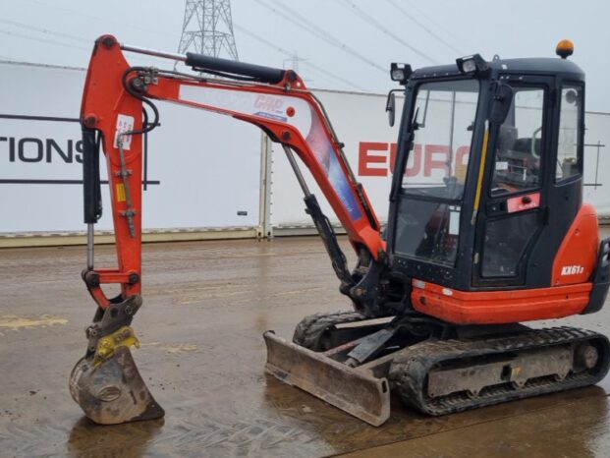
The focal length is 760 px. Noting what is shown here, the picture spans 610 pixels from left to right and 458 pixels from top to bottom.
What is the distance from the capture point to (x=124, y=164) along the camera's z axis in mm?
4860

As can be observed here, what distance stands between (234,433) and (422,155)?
2.47m

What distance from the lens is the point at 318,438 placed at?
4810mm

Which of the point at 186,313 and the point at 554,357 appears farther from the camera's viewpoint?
the point at 186,313

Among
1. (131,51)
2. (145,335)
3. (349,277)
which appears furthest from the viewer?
(145,335)

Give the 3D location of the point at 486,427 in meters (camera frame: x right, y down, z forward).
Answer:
(1.22, 1.33, 5.15)

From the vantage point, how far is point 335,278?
10677 mm

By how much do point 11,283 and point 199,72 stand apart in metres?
5.47

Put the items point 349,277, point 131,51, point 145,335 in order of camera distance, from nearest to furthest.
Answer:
point 131,51 → point 349,277 → point 145,335

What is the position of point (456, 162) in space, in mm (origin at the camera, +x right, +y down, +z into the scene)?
(1086, -476, 5495)

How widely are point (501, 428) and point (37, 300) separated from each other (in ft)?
18.2

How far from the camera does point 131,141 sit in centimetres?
489

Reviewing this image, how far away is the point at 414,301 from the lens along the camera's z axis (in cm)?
568

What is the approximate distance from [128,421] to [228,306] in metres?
3.69

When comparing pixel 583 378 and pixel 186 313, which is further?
pixel 186 313

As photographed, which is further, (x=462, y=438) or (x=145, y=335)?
(x=145, y=335)

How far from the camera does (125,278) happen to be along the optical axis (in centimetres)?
488

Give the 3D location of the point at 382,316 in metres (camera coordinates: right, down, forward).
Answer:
(0.60, 0.68, 5.92)

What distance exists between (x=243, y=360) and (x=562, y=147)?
3.09m

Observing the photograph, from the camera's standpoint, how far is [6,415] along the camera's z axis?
5005mm

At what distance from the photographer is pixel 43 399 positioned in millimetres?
5338

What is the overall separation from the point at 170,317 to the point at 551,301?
396cm

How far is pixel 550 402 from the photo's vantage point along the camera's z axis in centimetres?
569
